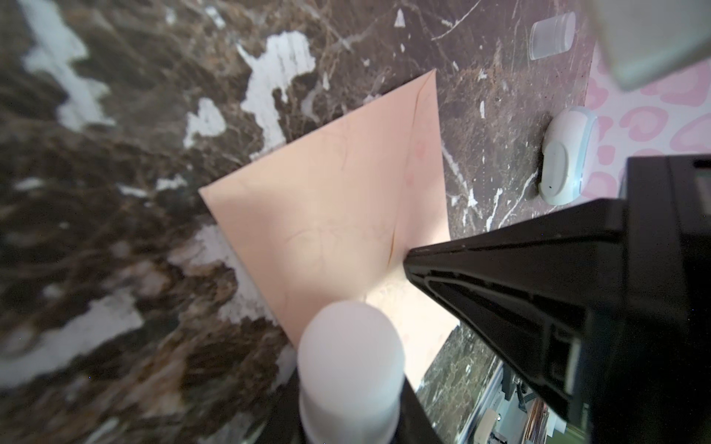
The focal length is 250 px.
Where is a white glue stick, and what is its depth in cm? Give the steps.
Pixel: (352, 365)
Endpoints: (298, 372), (404, 372)
Size in the image = 404 - 298 = 106 px
True size ~ 2.4 cm
Distance = focal length * true size / size in the image = 250 * 2.4 / 106 = 5.7 cm
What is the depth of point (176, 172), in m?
0.059
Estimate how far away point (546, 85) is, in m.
0.262
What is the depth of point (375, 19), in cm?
9.2
